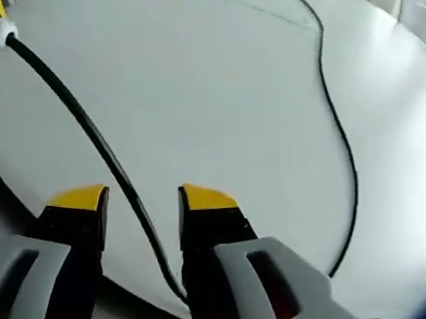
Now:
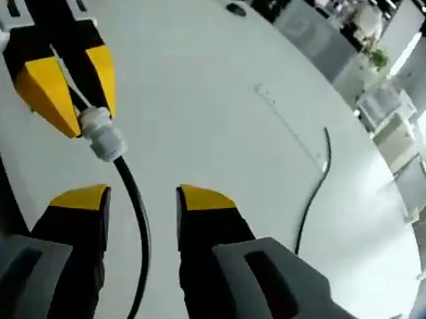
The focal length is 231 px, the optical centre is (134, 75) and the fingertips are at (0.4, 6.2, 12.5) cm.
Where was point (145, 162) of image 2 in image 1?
[119, 111]
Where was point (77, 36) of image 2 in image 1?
out of view
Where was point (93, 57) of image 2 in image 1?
out of view
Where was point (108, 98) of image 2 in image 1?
out of view
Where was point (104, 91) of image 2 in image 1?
out of view
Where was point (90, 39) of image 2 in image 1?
out of view
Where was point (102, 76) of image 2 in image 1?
out of view
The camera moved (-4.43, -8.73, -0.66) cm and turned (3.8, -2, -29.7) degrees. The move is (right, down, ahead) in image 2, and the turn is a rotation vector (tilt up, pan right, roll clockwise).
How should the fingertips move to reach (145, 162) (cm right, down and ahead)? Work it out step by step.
Same point in image 1: (119, 111)
Lens distortion: too large to triangulate
Estimated depth: about 32.4 cm
Right of the camera: about 1.6 cm
Down from the camera: about 12.9 cm
Offset = (right, down, depth) - fingertips = (1.6, 12.9, 32.4) - (0.4, 6.2, 12.5) = (1.2, 6.7, 19.9) cm
If I closed now, would that point be between the fingertips? no
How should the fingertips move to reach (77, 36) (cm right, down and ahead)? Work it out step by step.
Same point in image 1: out of view, so can't triangulate
Estimated depth: about 14.2 cm
Right of the camera = (x - centre x) * depth / focal length = (77 - 134) * 14.2 / 231 = -3.5 cm
Down from the camera = (y - centre y) * depth / focal length = (36 - 75) * 14.2 / 231 = -2.4 cm
Offset = (right, down, depth) - fingertips = (-3.5, -2.4, 14.2) - (0.4, 6.2, 12.5) = (-3.9, -8.6, 1.7) cm
If I closed now, would that point be between the fingertips? no
